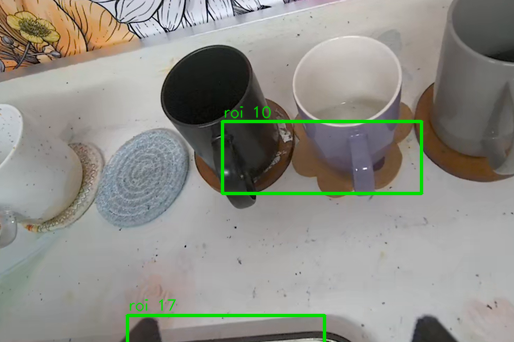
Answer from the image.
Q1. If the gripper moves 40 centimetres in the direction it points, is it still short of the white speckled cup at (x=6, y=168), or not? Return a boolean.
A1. false

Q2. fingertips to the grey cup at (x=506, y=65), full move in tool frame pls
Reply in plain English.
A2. 13.9 centimetres to the right, 2.6 centimetres up and 15.0 centimetres forward in the hand's frame.

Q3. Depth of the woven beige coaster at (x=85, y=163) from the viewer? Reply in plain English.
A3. I'd say 41.5 centimetres.

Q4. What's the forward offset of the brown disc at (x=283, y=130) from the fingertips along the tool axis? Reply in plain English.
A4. Roughly 27.1 centimetres ahead of the tips.

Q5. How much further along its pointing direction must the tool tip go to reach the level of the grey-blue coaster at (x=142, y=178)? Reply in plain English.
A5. Roughly 26.6 centimetres ahead of the tips.

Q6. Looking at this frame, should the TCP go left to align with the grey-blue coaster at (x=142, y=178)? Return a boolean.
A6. true

